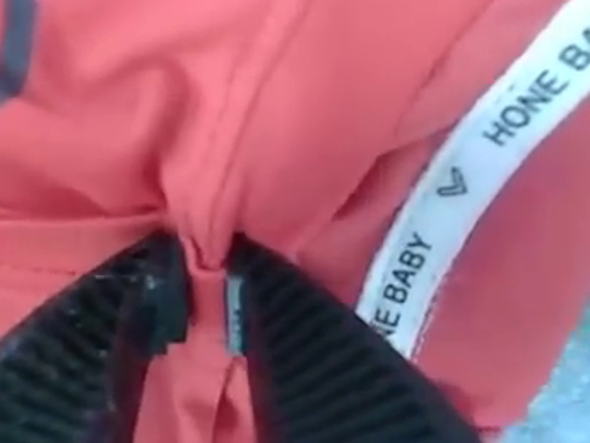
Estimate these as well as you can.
Determine whether the spot at pixel (358,372) is positioned farther from the camera than the spot at pixel (67,214).
No
Give an estimate of the distance between the spot at pixel (354,366) and the spot at pixel (173,132).
0.042 meters
Depth of the spot at pixel (173,132) from the viewer?
0.112 meters
The spot at pixel (19,173) — depth?
0.116 meters
Find the distance between the spot at pixel (120,120) and the camera.
0.110 meters
How far is the spot at pixel (67,214) from the spot at pixel (43,211)?
0.004 meters
depth from camera for the spot at pixel (43,211)
0.123 meters
